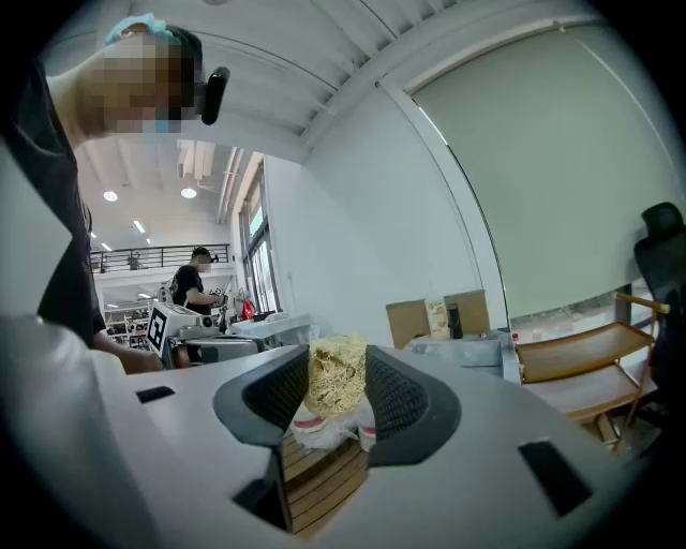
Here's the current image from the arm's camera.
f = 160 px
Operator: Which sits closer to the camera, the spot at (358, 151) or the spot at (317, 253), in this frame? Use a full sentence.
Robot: The nearer to the camera, of the spot at (358, 151) and the spot at (317, 253), is the spot at (358, 151).
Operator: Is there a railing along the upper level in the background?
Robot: Yes, there is.
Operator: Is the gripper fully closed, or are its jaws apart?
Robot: Its jaws are apart, with an object between them.
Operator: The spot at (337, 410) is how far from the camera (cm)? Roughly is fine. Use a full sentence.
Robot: As far as I can tell, the spot at (337, 410) is 10 cm from the camera.
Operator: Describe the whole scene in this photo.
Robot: This is a wide, round-edged view of a bright indoor room with white walls and a high ceiling. People with blurred faces are on the left, and a wooden rack and a black chair are on the right. In the foreground are dark textured jaws around a rough, pale yellow object.
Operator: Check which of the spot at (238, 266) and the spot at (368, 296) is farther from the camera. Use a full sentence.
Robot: Comparing the spot at (368, 296) and the spot at (238, 266), the more distant object is the spot at (238, 266).
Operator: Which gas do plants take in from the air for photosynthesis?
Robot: Carbon dioxide
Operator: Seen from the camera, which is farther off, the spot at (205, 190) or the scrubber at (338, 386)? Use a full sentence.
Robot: When the spot at (205, 190) and the scrubber at (338, 386) are compared by camera distance, the farther is the spot at (205, 190).
